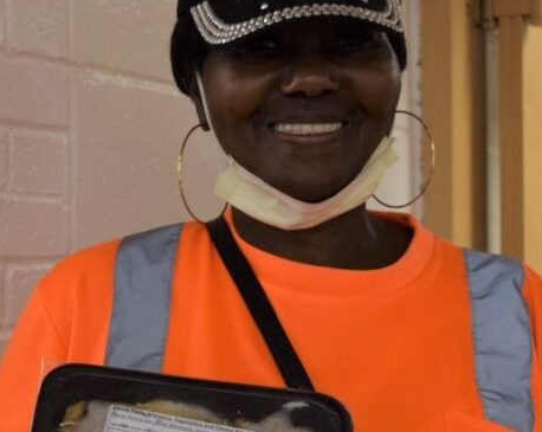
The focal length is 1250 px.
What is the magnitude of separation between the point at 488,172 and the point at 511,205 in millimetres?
127

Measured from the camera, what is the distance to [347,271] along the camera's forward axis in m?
1.31

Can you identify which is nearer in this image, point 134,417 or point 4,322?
point 134,417

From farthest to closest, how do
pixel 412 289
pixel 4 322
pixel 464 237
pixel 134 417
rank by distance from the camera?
pixel 464 237
pixel 4 322
pixel 412 289
pixel 134 417

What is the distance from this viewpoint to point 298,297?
4.21 feet

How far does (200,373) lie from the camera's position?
124cm

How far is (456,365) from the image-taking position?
1.25m

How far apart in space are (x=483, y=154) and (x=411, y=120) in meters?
0.19

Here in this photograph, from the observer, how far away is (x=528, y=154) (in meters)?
2.41

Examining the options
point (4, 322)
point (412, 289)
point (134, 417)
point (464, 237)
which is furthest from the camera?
point (464, 237)

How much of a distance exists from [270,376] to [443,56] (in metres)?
1.30

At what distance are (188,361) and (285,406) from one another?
0.17 metres

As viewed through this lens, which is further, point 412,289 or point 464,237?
point 464,237

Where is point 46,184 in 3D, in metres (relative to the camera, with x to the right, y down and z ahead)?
(-0.29, -0.04, 1.63)

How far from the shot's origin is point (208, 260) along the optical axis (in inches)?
51.3

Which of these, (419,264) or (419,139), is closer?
(419,264)

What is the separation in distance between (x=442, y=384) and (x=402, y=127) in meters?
1.21

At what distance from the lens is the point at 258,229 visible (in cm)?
137

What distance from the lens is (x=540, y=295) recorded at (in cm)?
132

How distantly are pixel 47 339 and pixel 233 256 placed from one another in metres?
0.21

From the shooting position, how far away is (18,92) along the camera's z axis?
1.59 meters

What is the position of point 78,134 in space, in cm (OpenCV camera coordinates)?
(-26, -11, 168)

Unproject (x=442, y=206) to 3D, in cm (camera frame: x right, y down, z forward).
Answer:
(33, -2, 239)
